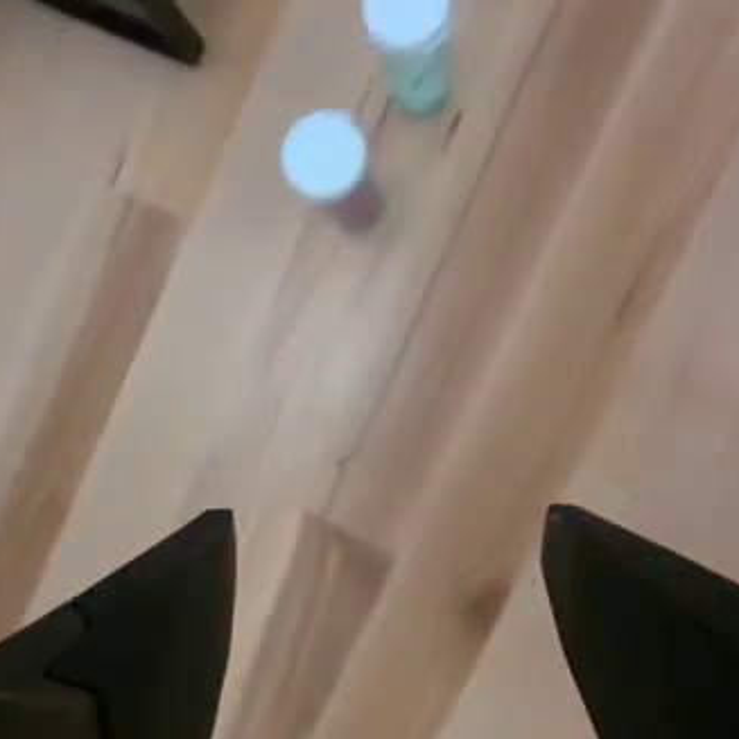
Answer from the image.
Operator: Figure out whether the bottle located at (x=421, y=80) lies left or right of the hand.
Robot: The answer is right.
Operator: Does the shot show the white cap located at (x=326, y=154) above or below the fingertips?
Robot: The white cap located at (x=326, y=154) appears above the fingertips in the shot.
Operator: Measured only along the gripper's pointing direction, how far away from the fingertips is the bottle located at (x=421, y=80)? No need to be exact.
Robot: Roughly 17 cm ahead of the tips.
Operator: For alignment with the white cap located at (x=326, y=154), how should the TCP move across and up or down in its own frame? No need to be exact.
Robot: It's 1 cm to the left and 5 cm up.
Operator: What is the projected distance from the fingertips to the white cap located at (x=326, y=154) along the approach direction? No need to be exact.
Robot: Roughly 14 cm ahead of the tips.
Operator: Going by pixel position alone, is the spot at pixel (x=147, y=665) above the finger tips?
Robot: No.
